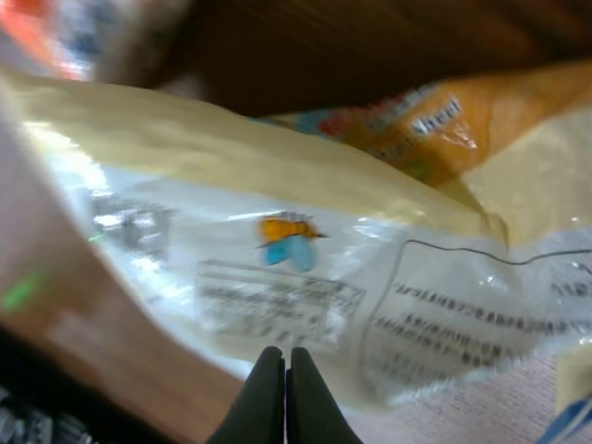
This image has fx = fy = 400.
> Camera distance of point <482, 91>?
Roughly 4.4 inches.
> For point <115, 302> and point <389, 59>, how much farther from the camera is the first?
Roughly 4.3 inches.
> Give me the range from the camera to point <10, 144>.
Roughly 7.5 inches.
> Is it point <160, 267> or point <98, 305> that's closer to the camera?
Point <160, 267>.
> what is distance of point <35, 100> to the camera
Roughly 3.8 inches.
